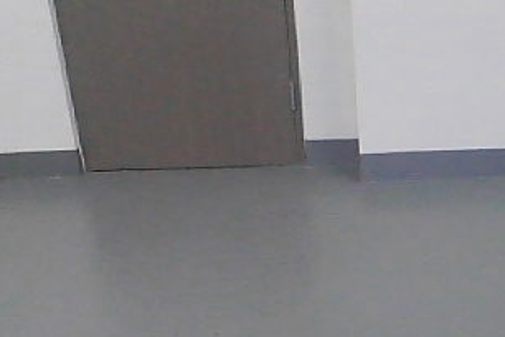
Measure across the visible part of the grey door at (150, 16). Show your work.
Real span ≈ 90.1 cm
Edges: (58, 24), (292, 6)
Apparent span = √((292 - 58)² + (24 - 6)²) = 235 px
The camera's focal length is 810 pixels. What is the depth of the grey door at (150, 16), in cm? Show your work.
Distance = focal length · real span / apparent span = 810 · 90.1 / 235 = 310.6 cm
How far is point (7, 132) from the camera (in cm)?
331.4
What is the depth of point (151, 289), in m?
2.29
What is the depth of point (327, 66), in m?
3.18
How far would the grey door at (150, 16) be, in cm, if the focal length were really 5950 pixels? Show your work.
Distance = focal length · real span / apparent span = 5950 · 90.1 / 235 = 2281.3 cm
